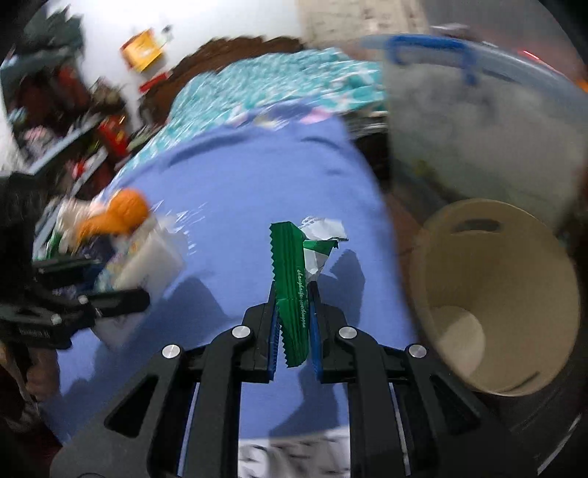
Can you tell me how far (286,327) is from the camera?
98 mm

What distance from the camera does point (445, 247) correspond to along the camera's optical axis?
22.8 centimetres

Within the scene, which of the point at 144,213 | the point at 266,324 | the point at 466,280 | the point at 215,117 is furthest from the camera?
the point at 215,117

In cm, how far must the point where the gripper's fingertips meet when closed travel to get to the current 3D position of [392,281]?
7.4

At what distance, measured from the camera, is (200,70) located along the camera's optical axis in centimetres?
162.5

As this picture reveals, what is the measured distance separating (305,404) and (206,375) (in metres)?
0.090

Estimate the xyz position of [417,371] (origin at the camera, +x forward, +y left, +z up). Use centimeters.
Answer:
(5.3, -3.8, -4.1)

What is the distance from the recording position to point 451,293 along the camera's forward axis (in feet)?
0.878

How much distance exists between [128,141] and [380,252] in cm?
247.7

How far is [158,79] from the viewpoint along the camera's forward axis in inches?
61.62

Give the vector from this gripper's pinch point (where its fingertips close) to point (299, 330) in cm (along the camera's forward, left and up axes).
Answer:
(-3.0, -0.2, -0.7)

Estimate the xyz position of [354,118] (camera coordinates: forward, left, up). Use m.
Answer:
(0.451, -0.137, 0.267)

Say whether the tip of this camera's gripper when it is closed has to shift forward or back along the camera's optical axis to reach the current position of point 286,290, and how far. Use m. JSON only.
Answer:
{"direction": "back", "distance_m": 0.029}

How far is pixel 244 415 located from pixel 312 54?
7.031ft

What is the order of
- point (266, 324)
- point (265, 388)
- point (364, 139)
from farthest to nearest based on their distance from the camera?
point (364, 139) → point (265, 388) → point (266, 324)

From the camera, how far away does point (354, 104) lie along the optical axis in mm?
452

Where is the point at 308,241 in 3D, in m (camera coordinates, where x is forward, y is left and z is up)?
(0.125, -0.008, -0.002)

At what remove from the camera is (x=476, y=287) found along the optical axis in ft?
0.806

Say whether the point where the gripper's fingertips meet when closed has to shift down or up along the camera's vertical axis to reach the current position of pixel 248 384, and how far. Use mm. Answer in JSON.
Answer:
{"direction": "down", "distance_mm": 62}

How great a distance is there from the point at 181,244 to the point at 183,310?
9.3 centimetres

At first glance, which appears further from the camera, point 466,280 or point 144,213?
point 144,213

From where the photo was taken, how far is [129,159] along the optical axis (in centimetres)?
165.8

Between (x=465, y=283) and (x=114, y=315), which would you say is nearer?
(x=114, y=315)

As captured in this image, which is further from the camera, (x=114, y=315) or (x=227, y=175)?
(x=227, y=175)

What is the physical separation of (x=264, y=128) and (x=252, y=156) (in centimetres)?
11.1

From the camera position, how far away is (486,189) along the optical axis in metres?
0.227

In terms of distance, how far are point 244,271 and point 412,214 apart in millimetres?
446
